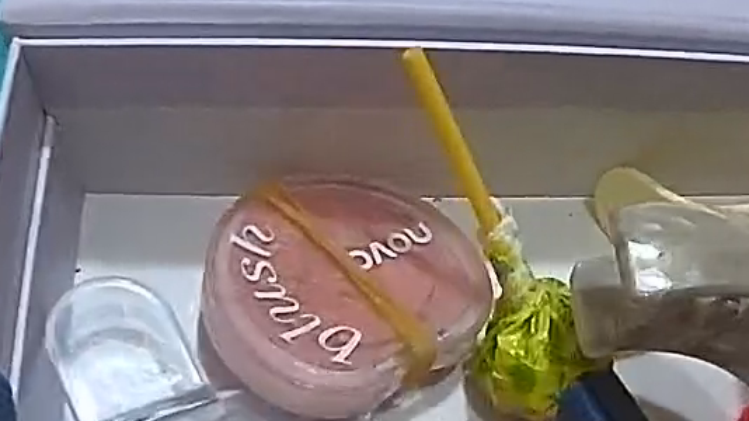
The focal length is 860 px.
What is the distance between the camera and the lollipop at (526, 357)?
About 14.6 centimetres from the camera.
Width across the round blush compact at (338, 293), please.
Probably around 5.4 centimetres.
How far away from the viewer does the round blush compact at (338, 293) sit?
About 15.5 centimetres.
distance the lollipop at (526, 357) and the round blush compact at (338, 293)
About 3.6 centimetres apart.
